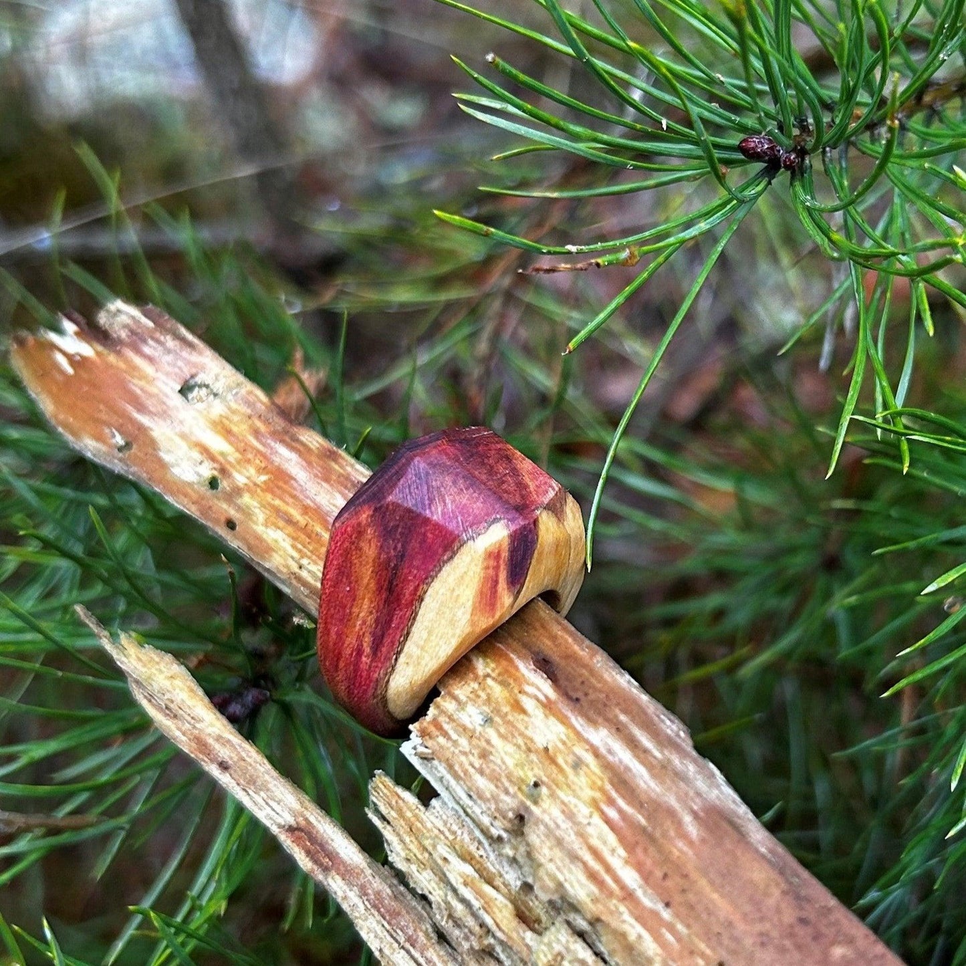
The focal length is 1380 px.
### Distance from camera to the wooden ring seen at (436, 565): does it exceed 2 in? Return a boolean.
True

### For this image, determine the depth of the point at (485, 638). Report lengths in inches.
4.7

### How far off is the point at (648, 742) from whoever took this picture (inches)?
4.5

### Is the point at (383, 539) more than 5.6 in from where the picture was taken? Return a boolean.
False

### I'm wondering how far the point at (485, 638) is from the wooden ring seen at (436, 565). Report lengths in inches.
0.4

